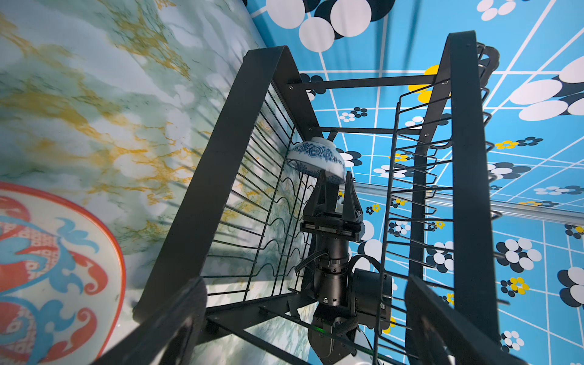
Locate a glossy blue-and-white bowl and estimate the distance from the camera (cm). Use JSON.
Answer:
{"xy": [316, 156], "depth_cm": 34.6}

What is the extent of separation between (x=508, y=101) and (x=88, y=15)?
52.8 cm

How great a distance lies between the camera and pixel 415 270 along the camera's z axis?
284mm

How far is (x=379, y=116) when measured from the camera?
1.481 feet

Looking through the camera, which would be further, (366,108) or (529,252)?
(529,252)

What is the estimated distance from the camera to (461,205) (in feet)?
0.40

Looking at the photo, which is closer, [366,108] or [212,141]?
[212,141]

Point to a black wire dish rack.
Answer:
(202, 205)

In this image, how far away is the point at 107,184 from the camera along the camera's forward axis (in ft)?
0.50

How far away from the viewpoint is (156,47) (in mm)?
175

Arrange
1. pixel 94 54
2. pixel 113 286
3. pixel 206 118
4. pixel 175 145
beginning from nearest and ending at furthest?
pixel 113 286 → pixel 94 54 → pixel 175 145 → pixel 206 118

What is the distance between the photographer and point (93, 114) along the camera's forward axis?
14.2 centimetres

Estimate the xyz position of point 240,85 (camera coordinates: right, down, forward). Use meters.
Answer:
(-0.070, -0.093, 0.232)

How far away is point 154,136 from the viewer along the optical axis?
0.18m

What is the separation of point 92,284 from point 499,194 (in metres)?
0.94

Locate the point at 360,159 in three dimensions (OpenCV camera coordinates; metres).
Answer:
(0.197, -0.039, 0.686)

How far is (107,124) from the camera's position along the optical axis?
0.489ft

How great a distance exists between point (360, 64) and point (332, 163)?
16.1cm

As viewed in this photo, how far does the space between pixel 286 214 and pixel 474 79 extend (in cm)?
37.2
